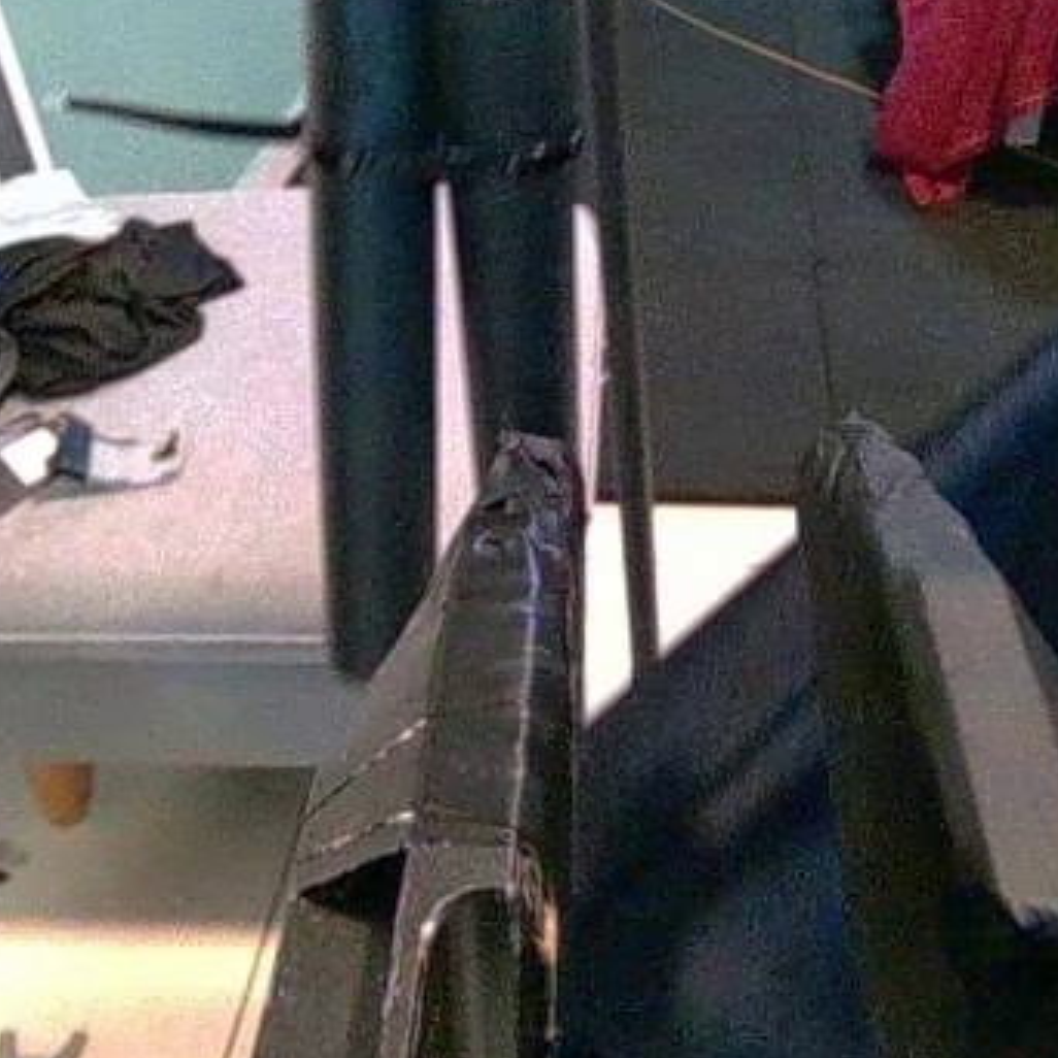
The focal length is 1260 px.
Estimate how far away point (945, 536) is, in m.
0.083
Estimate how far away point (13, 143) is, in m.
1.190
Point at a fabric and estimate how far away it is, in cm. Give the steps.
Location: (94, 313)
Opposite edges: (11, 332), (213, 254)
Size in the image = √((213 - 11)² + (332 - 254)²) = 217 px
Actual size ≈ 16.2 cm
Distance from the camera = focal length × actual size / size in the image = 1260 × 16.2 / 217 = 94.1 cm
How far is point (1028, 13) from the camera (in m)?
1.555
